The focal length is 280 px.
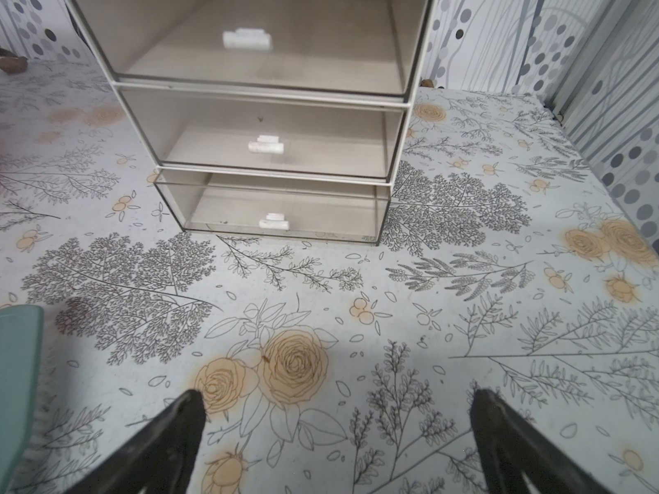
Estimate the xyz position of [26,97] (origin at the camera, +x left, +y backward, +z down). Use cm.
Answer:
(34.1, -32.2, -15.7)

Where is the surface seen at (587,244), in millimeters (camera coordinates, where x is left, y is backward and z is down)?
(-210, -218, -2)

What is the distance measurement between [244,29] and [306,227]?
0.111 m

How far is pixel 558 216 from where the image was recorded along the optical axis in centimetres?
23.4

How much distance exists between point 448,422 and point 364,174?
0.456ft

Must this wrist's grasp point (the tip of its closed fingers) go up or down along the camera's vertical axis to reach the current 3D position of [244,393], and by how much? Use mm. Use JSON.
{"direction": "down", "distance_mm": 24}

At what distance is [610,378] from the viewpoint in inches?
6.30

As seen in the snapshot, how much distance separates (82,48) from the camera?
405 mm

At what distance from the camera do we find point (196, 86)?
14.2 cm

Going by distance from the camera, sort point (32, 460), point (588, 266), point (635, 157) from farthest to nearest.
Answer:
point (635, 157) → point (588, 266) → point (32, 460)

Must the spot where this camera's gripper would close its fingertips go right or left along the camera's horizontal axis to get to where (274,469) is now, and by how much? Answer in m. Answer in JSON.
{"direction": "left", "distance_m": 0.030}

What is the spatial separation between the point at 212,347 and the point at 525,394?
18.3cm

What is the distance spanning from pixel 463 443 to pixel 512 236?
5.99 inches

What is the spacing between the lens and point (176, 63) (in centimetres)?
13.6

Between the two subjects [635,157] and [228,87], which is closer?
[228,87]

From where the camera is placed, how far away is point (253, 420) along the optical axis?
145 millimetres

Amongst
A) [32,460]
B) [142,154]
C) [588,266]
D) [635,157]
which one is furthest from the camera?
[635,157]

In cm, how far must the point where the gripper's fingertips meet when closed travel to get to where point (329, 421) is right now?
6.1

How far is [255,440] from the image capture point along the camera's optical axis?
140 millimetres

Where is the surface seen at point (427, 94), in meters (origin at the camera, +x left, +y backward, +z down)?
(-0.127, -0.354, -0.184)

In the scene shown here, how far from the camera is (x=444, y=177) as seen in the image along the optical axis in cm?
26.0

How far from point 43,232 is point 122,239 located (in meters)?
0.060

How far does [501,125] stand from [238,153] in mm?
306

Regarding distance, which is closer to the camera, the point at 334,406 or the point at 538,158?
the point at 334,406

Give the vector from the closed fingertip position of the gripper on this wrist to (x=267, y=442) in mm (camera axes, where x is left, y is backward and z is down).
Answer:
(35, -45, 41)

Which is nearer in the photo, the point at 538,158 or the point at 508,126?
the point at 538,158

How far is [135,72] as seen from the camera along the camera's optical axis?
0.141 m
